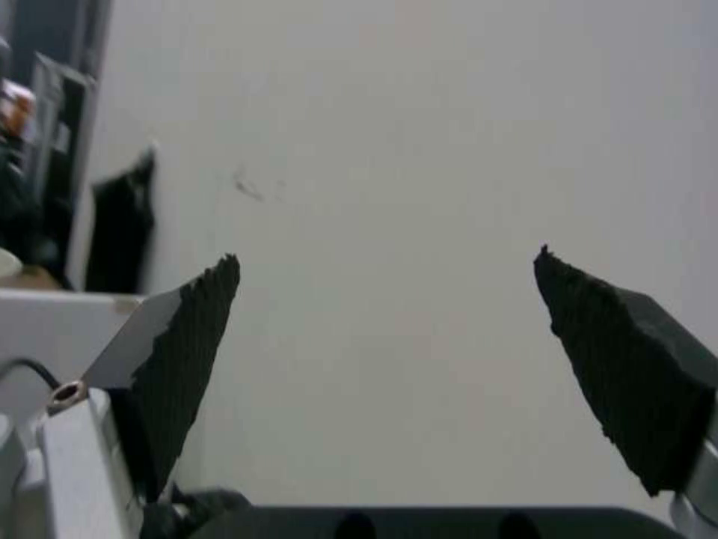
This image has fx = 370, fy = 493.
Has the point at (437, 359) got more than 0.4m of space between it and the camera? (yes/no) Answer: Yes.
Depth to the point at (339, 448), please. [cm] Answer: Approximately 60.2cm.
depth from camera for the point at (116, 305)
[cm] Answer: Approximately 71.4cm.
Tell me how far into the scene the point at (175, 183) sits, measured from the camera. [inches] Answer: Approximately 41.0in.
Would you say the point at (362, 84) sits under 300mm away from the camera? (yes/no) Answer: No.
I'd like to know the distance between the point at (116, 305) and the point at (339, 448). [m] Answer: Approximately 0.490m.
